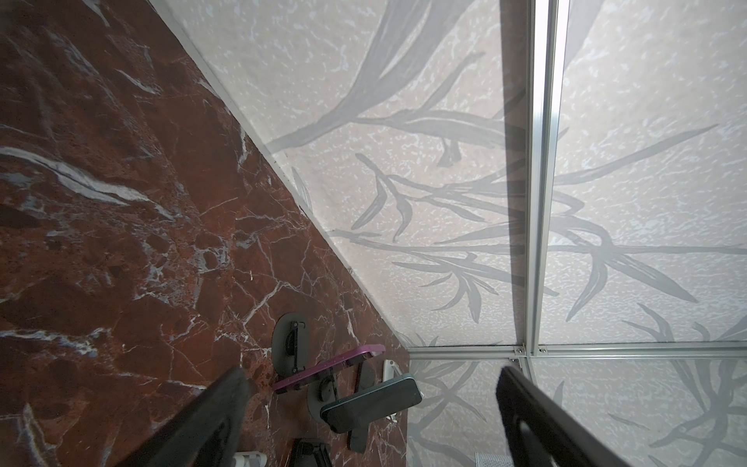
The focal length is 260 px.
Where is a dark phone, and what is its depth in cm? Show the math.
Pixel: (392, 396)
Opposite edges: (326, 422), (417, 386)
Span in the image = sqrt((417 - 326)^2 + (422 - 386)^2) = 98 px
Actual span: about 14.5 cm
Depth = focal length * actual span / span in the image = 260 * 14.5 / 98 = 38.5 cm
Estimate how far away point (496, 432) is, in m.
0.745
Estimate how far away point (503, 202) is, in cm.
46.4
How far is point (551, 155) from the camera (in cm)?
35.1
